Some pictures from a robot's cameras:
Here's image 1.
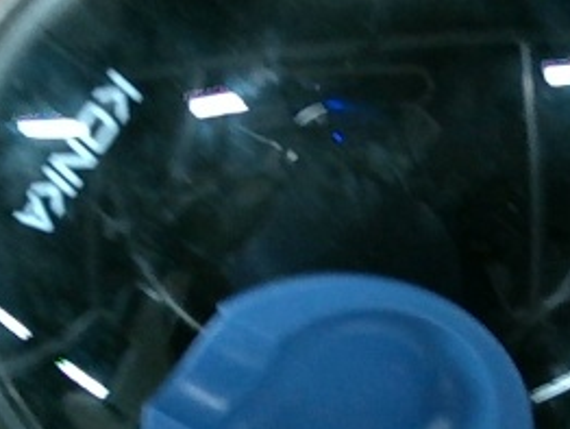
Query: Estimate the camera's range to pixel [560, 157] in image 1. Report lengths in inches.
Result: Approximately 5.9 inches.
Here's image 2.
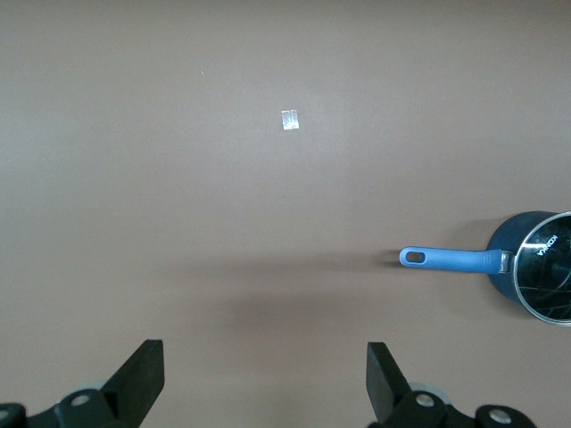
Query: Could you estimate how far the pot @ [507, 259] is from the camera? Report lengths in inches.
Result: 20.1 inches, roughly.
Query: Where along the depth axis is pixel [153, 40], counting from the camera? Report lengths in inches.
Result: 21.6 inches or so.
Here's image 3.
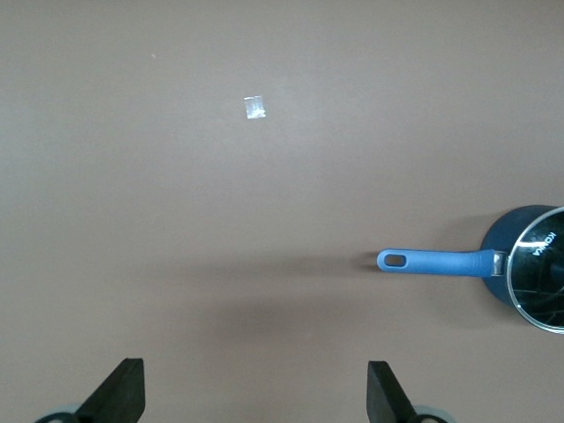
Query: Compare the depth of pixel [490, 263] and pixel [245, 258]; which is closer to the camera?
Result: That would be pixel [490, 263].
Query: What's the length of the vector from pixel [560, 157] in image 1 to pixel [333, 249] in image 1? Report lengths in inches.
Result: Around 1.8 inches, point to point.
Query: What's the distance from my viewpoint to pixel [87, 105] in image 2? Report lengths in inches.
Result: The camera is 22.0 inches from pixel [87, 105] in image 2.
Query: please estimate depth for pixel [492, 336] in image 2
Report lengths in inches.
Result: That's 23.8 inches.
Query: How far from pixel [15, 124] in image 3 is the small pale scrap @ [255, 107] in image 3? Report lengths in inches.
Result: Around 13.8 inches, point to point.
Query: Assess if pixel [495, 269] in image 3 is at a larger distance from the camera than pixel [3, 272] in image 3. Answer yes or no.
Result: No
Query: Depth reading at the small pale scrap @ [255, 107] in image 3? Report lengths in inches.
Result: Depth: 21.7 inches.
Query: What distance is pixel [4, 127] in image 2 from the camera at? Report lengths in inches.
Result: Somewhere near 22.2 inches.
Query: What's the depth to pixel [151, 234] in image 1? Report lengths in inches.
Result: About 6.3 inches.
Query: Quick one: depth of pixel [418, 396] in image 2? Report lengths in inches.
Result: Roughly 4.2 inches from the viewpoint.
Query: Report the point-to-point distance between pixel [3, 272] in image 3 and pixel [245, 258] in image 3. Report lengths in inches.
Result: About 14.7 inches, straight-line.
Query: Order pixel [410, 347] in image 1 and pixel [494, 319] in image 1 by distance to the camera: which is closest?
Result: Pixel [410, 347] in image 1, it seems.
